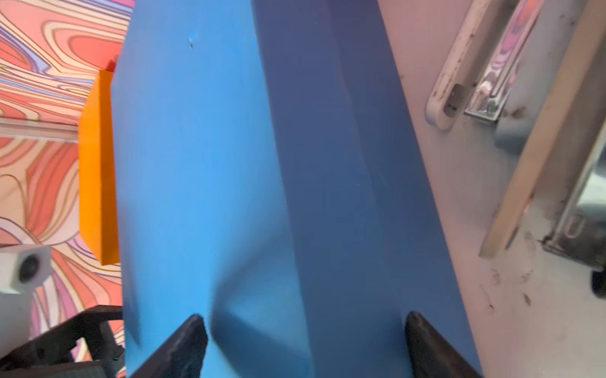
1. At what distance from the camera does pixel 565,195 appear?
0.096 metres
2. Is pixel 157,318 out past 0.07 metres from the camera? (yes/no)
Yes
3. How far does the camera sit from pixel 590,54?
0.074 metres
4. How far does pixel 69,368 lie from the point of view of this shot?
0.184 metres
